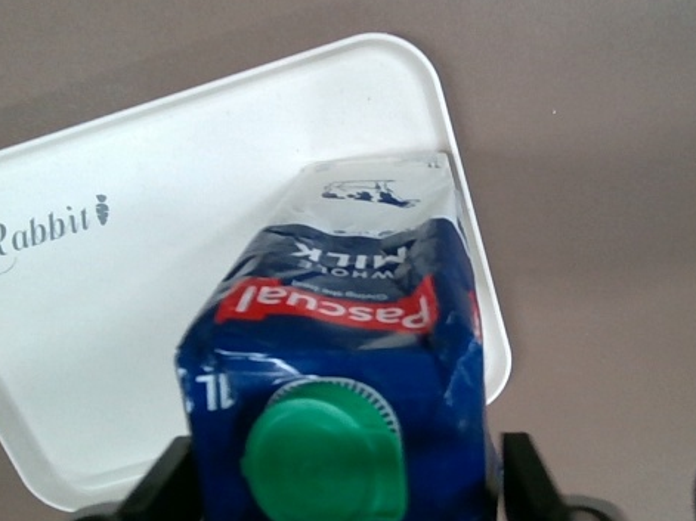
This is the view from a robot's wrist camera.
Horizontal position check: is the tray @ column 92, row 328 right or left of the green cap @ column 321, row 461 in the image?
left
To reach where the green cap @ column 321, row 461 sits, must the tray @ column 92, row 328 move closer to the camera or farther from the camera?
closer
